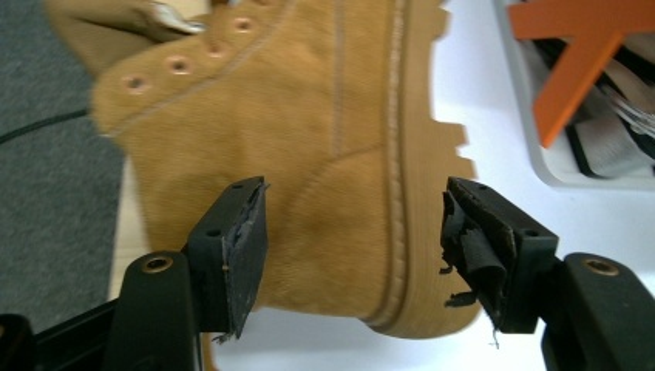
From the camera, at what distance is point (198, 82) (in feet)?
0.406

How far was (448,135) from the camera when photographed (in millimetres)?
156

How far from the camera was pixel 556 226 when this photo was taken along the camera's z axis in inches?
10.95

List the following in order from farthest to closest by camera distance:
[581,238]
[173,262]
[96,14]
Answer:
[581,238], [96,14], [173,262]

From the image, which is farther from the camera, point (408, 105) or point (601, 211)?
point (601, 211)

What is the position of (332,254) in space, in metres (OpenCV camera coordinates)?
(0.002, 0.027, 0.134)

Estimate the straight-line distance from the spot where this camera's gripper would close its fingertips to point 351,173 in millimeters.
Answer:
27

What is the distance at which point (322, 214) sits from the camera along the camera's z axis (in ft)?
0.436

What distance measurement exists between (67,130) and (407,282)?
924 millimetres

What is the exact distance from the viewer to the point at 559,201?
28.7 cm

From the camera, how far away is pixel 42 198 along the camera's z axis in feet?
2.397

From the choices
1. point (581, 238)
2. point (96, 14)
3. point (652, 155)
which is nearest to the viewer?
point (96, 14)

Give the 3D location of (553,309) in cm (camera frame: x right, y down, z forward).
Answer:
(4.6, 2.5, 6.7)

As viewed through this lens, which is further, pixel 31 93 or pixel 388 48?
pixel 31 93

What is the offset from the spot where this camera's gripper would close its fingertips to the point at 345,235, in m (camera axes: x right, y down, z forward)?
(-0.002, 0.013, 0.022)

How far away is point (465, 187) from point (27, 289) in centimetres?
90.8

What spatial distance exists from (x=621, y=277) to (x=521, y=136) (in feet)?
0.872

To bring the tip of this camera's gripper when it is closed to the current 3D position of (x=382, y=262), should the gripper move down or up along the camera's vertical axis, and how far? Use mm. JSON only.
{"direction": "down", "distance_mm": 24}

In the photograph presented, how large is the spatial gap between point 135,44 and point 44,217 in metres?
0.801

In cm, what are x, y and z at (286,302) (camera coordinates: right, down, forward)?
(-1.7, 4.8, 13.9)

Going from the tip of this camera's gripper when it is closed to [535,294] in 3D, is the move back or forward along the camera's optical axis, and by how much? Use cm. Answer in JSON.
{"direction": "back", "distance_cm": 4.2}

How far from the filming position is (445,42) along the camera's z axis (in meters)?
0.298

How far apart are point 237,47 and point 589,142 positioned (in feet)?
0.979

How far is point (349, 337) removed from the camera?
8.00 inches

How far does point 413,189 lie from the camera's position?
0.144 meters

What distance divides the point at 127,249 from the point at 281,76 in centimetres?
14.7

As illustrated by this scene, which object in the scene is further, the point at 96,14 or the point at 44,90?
the point at 44,90
